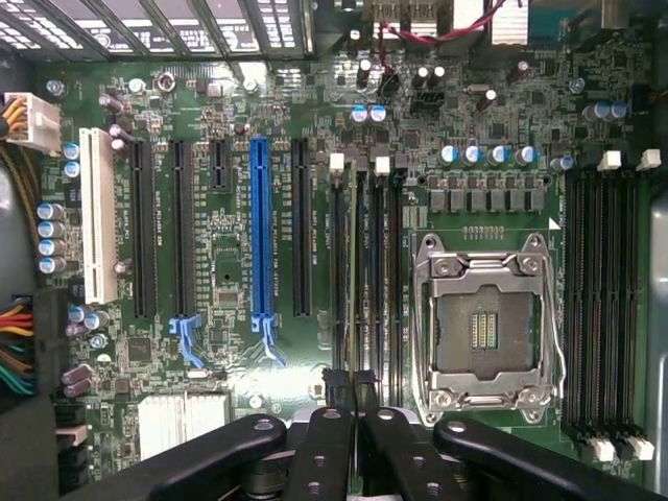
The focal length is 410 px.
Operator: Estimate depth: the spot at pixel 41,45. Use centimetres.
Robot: 19.3 centimetres
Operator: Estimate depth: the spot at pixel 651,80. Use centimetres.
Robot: 21.6 centimetres
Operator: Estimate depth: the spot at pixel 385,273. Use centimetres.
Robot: 21.5 centimetres
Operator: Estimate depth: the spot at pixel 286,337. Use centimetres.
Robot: 21.8 centimetres
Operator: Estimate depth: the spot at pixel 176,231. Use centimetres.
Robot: 21.2 centimetres
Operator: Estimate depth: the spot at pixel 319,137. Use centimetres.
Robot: 21.4 centimetres
